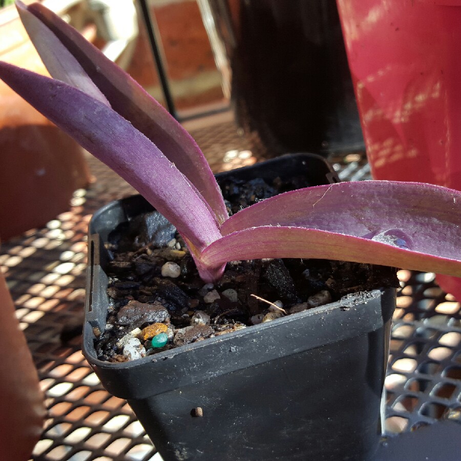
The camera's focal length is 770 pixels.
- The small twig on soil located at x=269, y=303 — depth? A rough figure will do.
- 7 in
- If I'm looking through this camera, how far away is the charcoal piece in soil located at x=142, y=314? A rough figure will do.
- 7 in
